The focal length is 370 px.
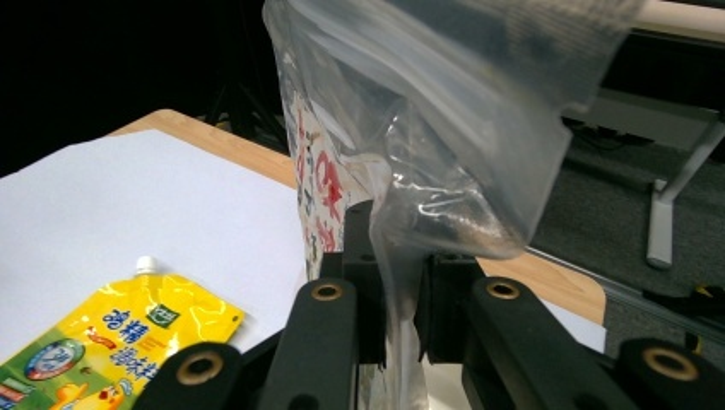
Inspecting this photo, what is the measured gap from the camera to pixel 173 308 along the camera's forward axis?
14.74 inches

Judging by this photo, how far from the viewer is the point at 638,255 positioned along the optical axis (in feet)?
4.201

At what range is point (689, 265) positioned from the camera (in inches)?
49.30

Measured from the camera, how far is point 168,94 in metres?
1.422

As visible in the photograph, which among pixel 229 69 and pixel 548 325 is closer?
pixel 548 325

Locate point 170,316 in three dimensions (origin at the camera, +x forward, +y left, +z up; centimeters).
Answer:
(36.6, 18.9, -11.0)

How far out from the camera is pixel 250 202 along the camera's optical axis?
50.2 cm

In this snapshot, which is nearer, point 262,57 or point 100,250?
point 100,250

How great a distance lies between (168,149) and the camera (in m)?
0.586

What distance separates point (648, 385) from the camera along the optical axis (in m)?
0.050

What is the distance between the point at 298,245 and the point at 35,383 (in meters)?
0.261

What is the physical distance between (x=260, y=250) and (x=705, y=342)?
4.233 ft

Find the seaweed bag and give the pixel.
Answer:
(409,171)

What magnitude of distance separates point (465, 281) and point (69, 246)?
0.518 m

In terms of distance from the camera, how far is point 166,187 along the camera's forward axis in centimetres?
52.0

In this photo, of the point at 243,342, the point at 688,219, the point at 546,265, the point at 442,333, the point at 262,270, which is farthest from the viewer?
the point at 688,219

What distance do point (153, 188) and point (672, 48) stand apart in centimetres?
106.3

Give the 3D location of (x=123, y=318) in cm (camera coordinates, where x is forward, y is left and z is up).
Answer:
(36.2, 23.3, -11.1)
